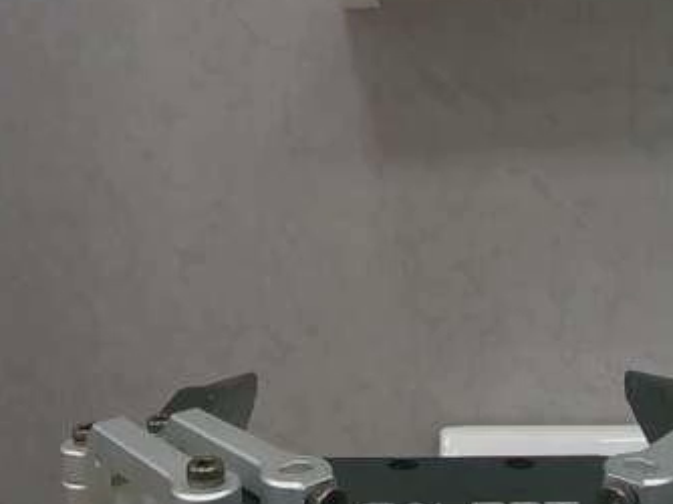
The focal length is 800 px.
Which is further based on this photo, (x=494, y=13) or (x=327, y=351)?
(x=327, y=351)

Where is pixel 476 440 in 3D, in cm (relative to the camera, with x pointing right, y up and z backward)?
(12.2, -16.3, -68.9)

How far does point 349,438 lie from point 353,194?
8.79 inches

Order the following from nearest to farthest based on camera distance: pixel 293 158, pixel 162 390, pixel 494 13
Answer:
pixel 494 13 → pixel 293 158 → pixel 162 390

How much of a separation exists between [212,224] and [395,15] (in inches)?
9.44

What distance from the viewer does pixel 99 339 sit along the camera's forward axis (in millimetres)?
743

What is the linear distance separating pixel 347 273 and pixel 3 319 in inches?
12.57

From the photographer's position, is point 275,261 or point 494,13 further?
point 275,261

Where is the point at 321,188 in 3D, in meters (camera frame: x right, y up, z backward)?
(-0.012, 0.055, -0.685)

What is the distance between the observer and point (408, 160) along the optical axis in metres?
0.670

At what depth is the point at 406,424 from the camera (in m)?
0.720

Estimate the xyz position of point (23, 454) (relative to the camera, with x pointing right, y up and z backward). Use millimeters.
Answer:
(-291, -189, -777)

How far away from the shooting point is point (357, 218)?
2.252 ft

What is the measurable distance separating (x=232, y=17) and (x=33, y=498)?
488mm

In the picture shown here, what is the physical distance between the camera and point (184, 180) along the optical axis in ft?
2.298

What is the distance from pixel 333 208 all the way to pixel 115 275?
20.6 cm

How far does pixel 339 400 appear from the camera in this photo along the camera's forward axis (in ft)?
2.376

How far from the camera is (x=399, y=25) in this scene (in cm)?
64.7

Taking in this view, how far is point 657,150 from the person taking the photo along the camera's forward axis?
63.9cm

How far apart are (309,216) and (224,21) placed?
180 millimetres

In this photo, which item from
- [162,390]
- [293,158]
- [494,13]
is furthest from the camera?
[162,390]

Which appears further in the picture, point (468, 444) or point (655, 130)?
point (468, 444)

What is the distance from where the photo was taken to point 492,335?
0.692m
